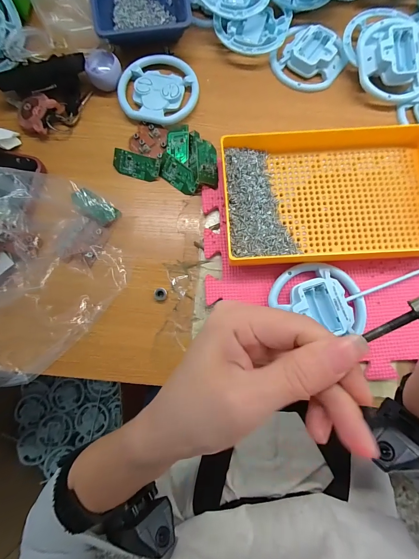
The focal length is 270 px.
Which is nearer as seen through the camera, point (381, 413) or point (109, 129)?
point (381, 413)

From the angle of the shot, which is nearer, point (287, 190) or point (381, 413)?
point (381, 413)

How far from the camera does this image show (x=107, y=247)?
0.330 metres

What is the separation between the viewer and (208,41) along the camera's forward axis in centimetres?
39.1

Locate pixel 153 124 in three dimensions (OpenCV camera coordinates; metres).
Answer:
(-0.073, -0.202, 0.359)

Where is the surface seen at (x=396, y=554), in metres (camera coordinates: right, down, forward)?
(0.125, 0.183, 0.183)

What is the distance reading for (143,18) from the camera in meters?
0.382

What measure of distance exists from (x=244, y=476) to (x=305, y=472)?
0.063 meters

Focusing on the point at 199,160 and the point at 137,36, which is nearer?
the point at 199,160

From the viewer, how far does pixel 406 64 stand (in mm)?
343

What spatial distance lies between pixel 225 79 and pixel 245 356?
396 mm

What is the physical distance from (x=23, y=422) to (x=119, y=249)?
0.837 m

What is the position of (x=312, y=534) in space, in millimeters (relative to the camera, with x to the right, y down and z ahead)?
(83, 206, 222)

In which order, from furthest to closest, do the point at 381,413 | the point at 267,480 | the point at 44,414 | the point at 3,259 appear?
1. the point at 44,414
2. the point at 3,259
3. the point at 267,480
4. the point at 381,413

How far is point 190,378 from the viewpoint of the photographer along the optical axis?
140mm

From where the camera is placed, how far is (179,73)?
37.4 cm

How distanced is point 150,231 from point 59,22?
0.964ft

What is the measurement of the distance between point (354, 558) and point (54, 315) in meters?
0.337

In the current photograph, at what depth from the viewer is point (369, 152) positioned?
13.13 inches

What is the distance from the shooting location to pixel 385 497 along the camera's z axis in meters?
0.307

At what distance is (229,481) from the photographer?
285 mm

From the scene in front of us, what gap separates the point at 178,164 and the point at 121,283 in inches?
6.37

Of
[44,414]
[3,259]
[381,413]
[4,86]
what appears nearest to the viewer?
[381,413]
